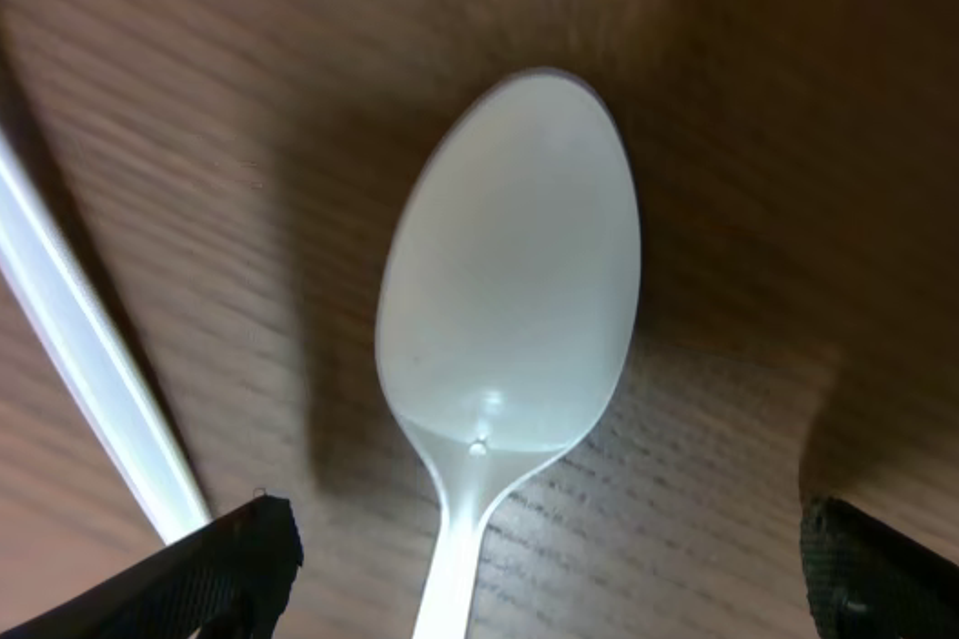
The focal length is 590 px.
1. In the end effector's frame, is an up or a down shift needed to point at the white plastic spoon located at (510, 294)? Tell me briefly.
The gripper should go up.
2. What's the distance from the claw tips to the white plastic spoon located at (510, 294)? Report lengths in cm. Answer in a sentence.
Measured from the fingertips, the white plastic spoon located at (510, 294) is 3.9 cm away.
